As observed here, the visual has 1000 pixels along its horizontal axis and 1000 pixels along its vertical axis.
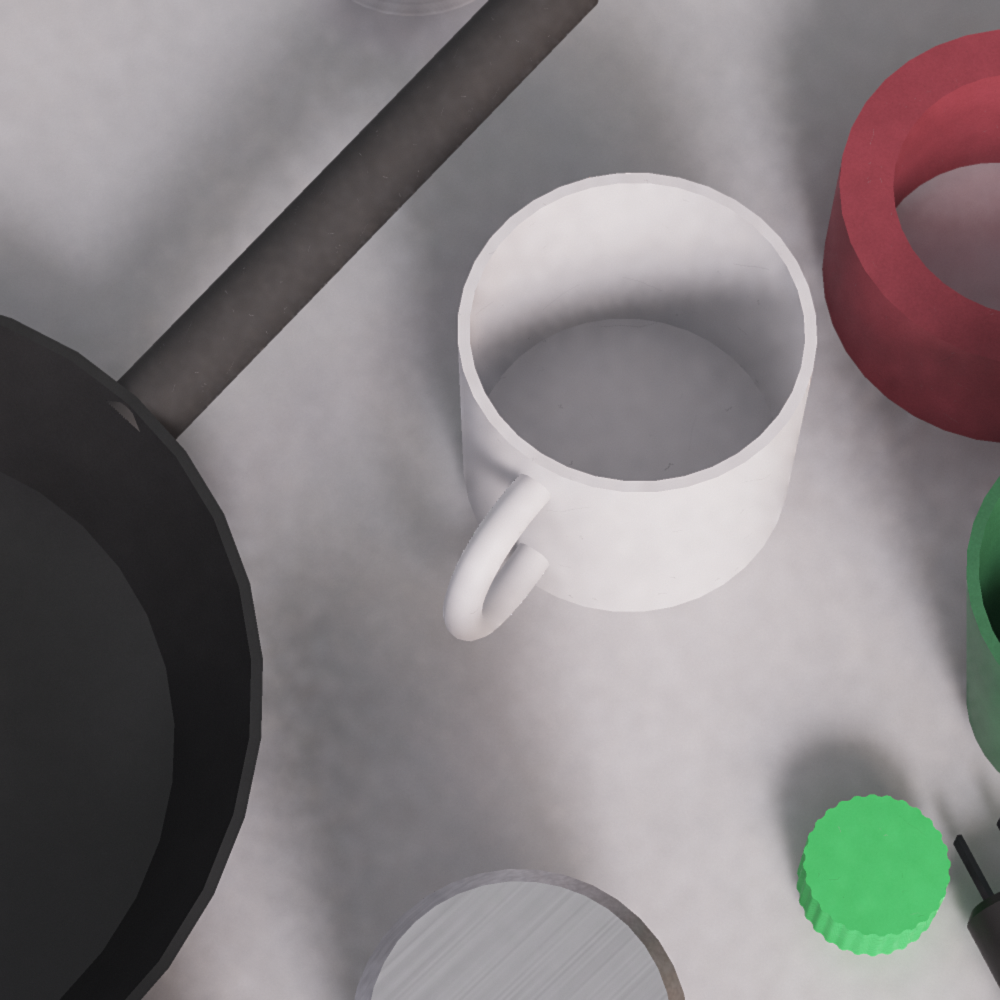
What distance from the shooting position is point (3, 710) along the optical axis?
75.5cm

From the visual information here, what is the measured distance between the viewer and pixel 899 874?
71.9 centimetres

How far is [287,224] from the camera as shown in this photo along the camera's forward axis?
0.756 metres

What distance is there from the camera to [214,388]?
2.474ft

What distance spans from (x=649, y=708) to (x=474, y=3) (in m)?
0.229

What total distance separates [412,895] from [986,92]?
0.273 m

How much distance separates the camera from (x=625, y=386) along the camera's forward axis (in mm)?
793

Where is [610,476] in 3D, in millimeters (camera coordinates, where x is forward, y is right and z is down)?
(781, 30, -6)

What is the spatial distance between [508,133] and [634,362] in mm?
85

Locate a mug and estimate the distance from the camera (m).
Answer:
(626, 388), 0.792 m

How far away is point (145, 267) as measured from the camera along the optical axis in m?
0.814

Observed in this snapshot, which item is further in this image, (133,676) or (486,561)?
(133,676)

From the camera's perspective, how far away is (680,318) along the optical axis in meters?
0.795

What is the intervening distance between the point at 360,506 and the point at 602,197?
0.113 metres

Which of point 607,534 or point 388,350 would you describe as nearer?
point 607,534

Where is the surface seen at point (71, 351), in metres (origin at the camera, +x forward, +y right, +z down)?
(0.752, -0.114, -0.039)

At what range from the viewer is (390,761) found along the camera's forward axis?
29.63 inches

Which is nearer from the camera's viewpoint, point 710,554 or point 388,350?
point 710,554
